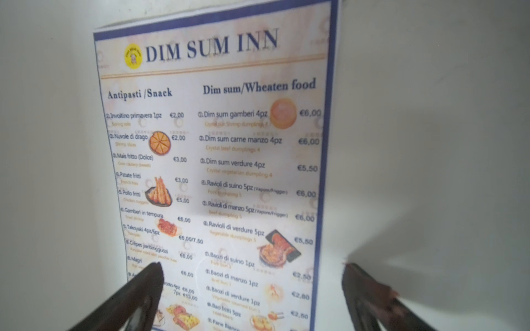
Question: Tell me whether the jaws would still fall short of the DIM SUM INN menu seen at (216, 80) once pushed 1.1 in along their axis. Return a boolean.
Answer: true

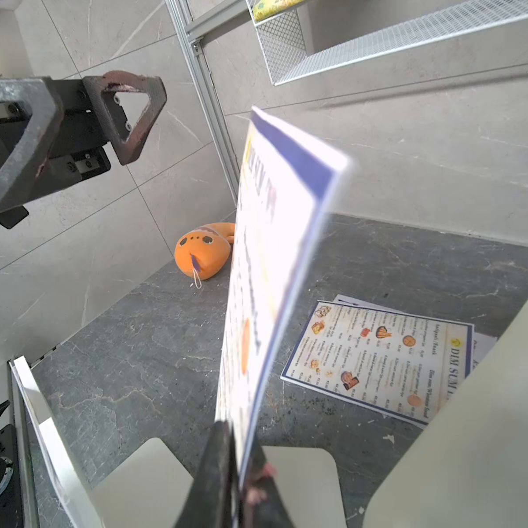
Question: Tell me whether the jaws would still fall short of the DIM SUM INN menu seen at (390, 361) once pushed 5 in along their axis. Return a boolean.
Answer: true

